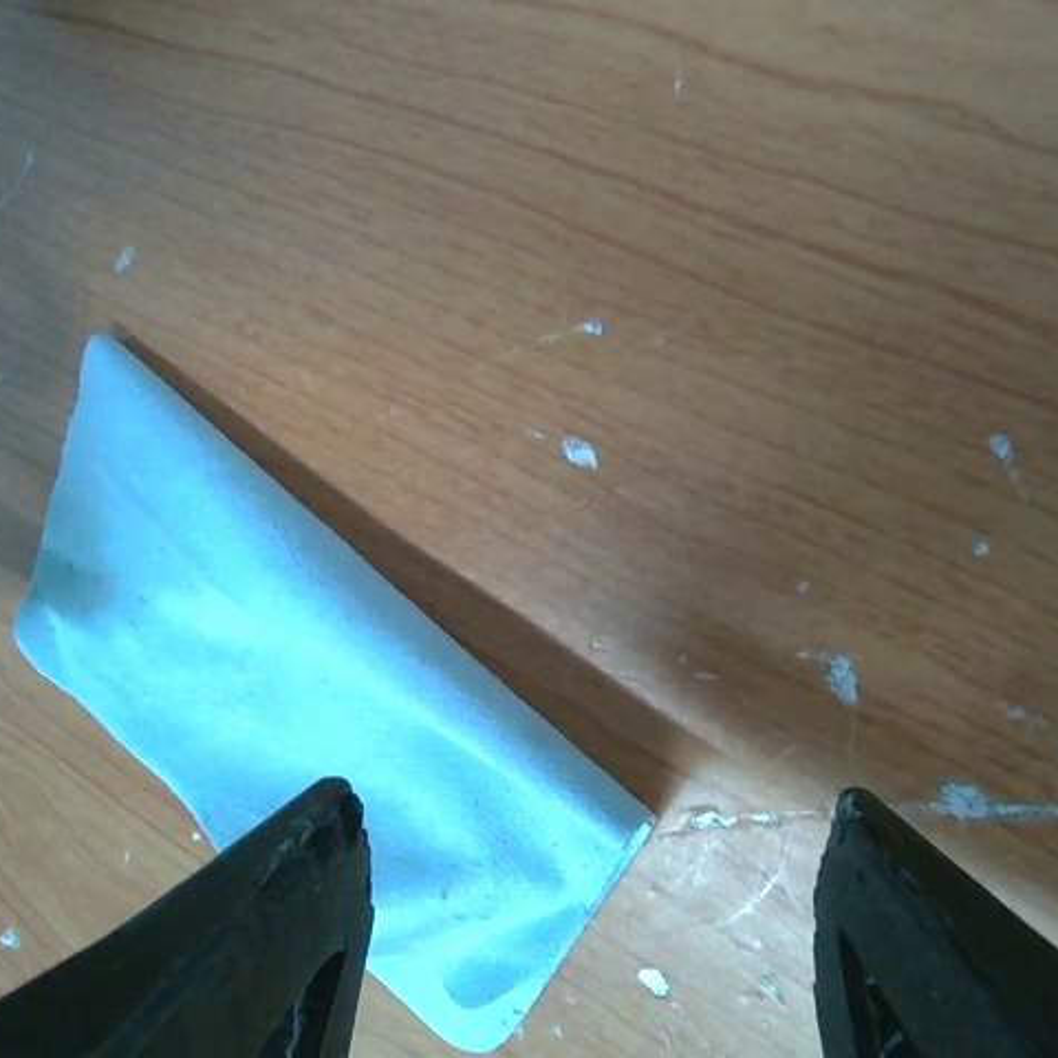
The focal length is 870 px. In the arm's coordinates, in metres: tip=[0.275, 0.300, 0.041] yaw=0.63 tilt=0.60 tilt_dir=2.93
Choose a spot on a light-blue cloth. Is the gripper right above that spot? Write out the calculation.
Light-blue cloth: at (219, 629)
Where the gripper would land: (688, 742)
Gap right in the picture ≈ -0.091 m
Gap up in the picture ≈ 0.011 m
Picture right, in the arm's axes = (cos(yaw), sin(yaw)) = (cos(0.63), sin(0.63)) = (0.808, 0.589)
Picture up, in the arm's axes = (-sin(yaw), cos(yaw)) = (-0.589, 0.808)
Move = gap right · picture right + gap up · picture up = -0.091 · (0.808, 0.589) + 0.011 · (-0.589, 0.808) = (-0.080, -0.045) m
New position = tip + move = (0.275, 0.300) + (-0.080, -0.045) = (0.195, 0.255) m
Distance to move = √((-0.080)² + (-0.045)²) = 0.092 m
Lined up (within 0.02 m)? 0.092 ≥ 0.02, so no
